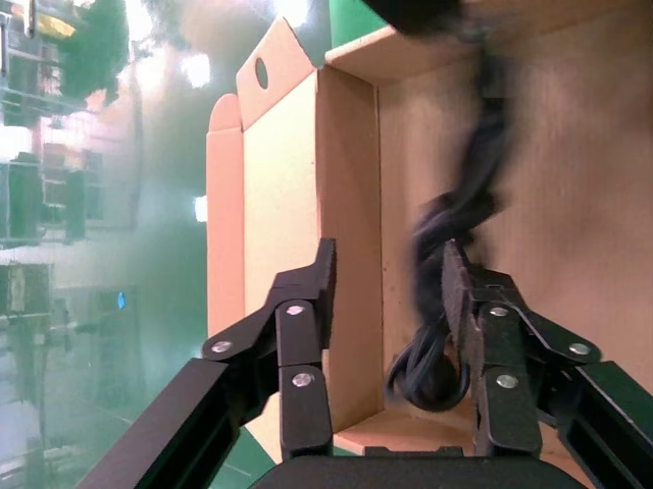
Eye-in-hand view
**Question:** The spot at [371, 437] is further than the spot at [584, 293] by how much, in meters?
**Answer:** About 0.047 metres

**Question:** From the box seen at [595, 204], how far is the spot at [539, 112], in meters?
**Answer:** About 0.058 metres

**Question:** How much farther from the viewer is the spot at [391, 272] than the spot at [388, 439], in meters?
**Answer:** About 0.045 metres

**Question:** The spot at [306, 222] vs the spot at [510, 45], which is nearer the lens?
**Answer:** The spot at [510, 45]

